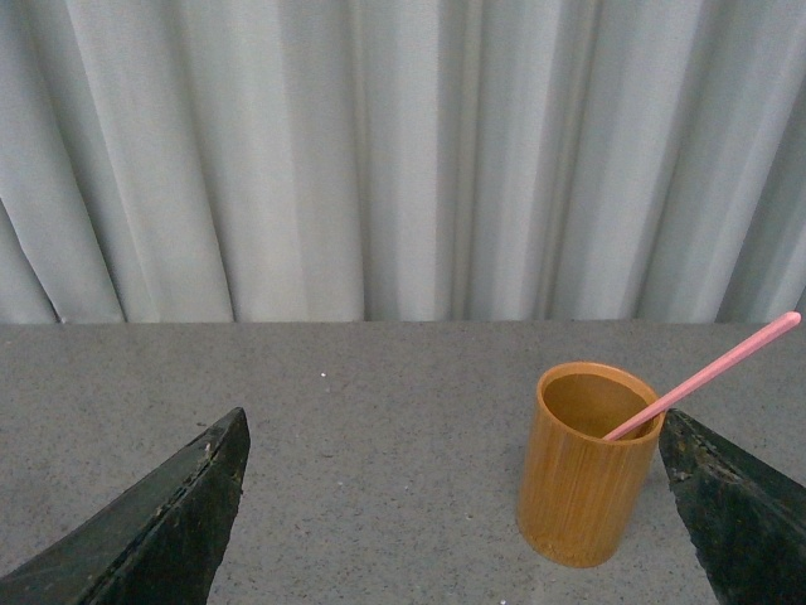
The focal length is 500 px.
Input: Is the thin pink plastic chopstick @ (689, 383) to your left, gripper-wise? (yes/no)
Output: no
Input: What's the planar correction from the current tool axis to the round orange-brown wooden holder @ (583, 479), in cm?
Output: right 10.8 cm, down 18.9 cm
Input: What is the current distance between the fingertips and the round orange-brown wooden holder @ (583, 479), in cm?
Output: 26.4 cm
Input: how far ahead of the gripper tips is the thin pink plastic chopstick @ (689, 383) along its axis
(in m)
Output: 0.167 m
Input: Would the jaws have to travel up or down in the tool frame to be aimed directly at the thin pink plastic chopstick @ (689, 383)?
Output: down
